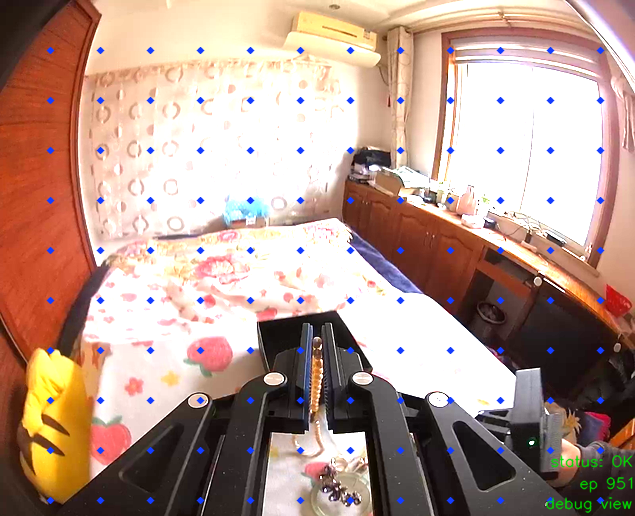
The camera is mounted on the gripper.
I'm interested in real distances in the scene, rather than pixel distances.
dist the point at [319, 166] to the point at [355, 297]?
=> 1.61 meters
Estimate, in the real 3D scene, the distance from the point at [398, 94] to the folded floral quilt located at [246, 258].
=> 1.87 meters
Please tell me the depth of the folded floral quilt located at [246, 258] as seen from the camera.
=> 1.17 meters
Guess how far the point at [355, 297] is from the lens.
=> 0.82 meters
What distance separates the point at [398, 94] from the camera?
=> 1.64 meters
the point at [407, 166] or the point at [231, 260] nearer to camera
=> the point at [231, 260]
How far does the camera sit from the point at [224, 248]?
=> 1.23 meters
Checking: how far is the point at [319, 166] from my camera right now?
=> 2.06 meters
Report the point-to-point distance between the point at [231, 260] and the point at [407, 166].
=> 1.73 meters
